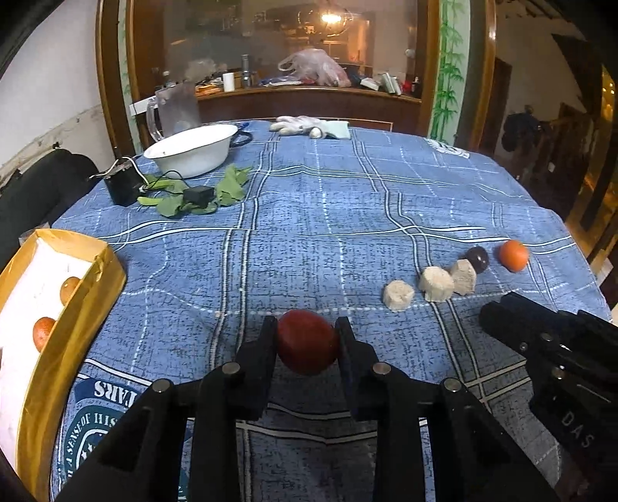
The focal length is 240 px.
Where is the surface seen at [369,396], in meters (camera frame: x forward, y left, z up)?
(0.066, -0.020, -0.048)

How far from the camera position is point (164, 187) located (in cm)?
27.1

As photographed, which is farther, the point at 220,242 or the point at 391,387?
the point at 220,242

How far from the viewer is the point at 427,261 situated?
191 mm

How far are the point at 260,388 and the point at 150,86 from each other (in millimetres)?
1298

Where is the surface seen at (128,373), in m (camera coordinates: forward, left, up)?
(0.110, 0.121, -0.081)

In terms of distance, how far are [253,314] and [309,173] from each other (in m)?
0.218

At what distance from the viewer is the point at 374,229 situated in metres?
0.223

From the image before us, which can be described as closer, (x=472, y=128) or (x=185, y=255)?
(x=185, y=255)

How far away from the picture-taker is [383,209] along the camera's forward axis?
247 millimetres

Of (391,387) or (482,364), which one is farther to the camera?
(482,364)

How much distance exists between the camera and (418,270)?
0.604 feet

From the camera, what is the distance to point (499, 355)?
12.3 cm

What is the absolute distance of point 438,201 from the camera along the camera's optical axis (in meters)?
0.267

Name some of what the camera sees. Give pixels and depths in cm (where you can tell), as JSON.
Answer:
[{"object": "counter", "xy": [328, 216], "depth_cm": 23.7}, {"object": "red fruit", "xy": [308, 342], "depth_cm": 9.7}, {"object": "yellow box", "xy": [82, 305]}]

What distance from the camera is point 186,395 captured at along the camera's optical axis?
6.4 cm

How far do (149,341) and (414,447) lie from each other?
0.165 m

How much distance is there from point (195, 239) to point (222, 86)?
85.4 cm
